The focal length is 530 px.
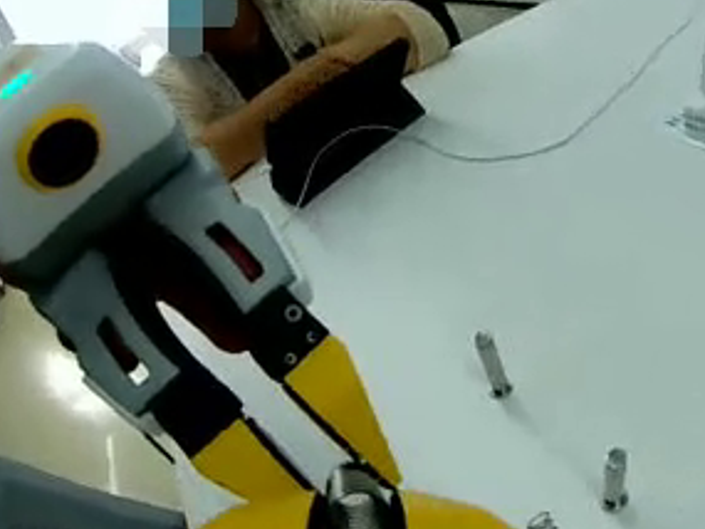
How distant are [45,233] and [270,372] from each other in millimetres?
81

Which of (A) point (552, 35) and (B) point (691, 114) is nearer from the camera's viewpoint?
(B) point (691, 114)

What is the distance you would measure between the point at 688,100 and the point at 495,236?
0.244m

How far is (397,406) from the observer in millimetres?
363

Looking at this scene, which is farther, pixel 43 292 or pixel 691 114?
pixel 691 114

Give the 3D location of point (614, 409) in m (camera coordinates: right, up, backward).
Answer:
(0.163, -0.091, -0.287)

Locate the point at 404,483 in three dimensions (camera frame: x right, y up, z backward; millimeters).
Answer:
(33, -140, -312)

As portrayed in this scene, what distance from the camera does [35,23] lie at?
344.0cm

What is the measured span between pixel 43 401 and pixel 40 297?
226.3cm

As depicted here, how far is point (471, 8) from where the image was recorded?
3.427m

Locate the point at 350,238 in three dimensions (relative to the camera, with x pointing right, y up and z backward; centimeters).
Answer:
(-0.3, 2.7, -54.3)

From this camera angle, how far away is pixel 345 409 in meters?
0.144

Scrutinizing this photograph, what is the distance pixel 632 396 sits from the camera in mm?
288

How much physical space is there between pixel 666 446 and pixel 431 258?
0.877ft

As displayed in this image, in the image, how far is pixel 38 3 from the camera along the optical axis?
11.054 feet

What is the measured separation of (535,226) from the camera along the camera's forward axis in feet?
1.446

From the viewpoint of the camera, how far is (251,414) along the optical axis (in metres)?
0.412

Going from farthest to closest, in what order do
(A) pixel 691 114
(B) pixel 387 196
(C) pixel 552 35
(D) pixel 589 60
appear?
(C) pixel 552 35 > (D) pixel 589 60 > (B) pixel 387 196 > (A) pixel 691 114

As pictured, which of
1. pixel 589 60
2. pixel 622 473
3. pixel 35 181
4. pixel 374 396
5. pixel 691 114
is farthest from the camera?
pixel 589 60

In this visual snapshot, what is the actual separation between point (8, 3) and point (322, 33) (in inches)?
162.64

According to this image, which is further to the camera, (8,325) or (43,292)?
(8,325)

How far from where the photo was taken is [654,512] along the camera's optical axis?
229 millimetres

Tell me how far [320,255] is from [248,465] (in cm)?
40.9
